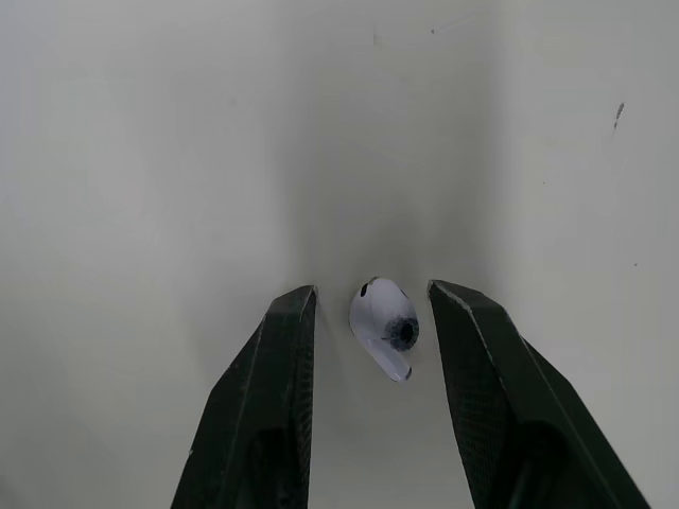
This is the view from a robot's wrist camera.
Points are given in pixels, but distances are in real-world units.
What's the straight distance from pixel (375, 328) over to pixel (275, 141)? 0.047 metres
Tell me the distance from the viewpoint to pixel (150, 257). 0.095 metres
How far back from the lens is pixel (375, 328)? 0.094 metres
Let me know the depth of pixel (275, 141). 0.090 metres
Camera-to-pixel (306, 47) range? 0.085 metres
What's the distance to pixel (152, 205) from the camera position? 0.092 metres
